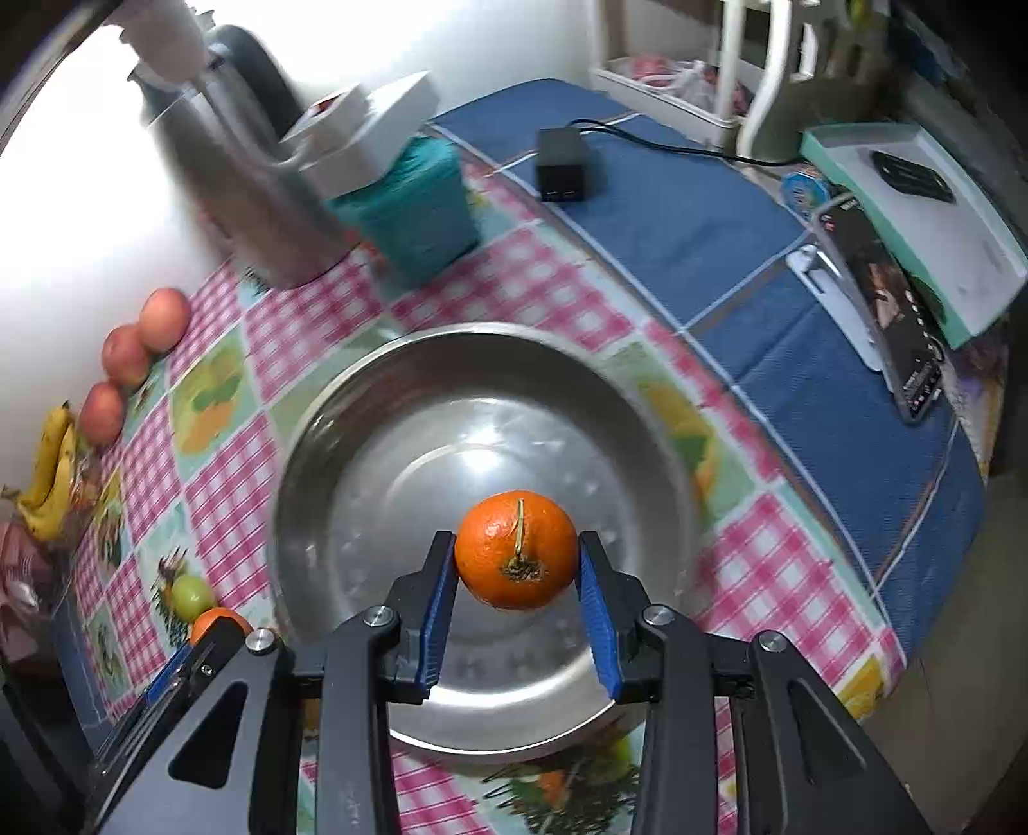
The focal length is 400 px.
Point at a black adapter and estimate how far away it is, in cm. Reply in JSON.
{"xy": [562, 155], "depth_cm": 24.1}
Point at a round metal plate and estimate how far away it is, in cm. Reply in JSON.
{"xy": [448, 419], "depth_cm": 23.5}
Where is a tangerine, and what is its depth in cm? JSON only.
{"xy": [515, 552], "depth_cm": 9.9}
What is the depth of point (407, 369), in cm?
22.5
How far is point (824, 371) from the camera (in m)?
0.205
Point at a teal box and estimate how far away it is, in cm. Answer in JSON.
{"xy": [416, 216], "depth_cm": 21.0}
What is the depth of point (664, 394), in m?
0.219
